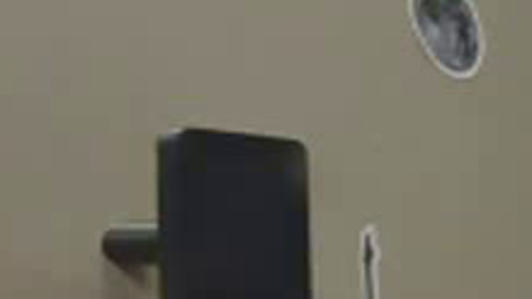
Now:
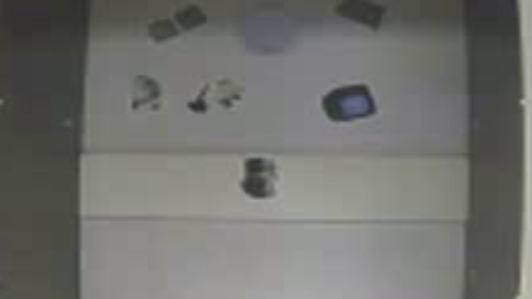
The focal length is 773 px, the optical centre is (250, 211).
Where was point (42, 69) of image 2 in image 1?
hidden
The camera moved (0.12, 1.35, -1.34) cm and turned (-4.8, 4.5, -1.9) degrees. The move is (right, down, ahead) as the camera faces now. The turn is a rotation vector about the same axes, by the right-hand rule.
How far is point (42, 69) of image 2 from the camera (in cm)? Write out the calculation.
Same point in image 1: hidden, so can't triangulate
Estimated depth ≈ 52.9 cm
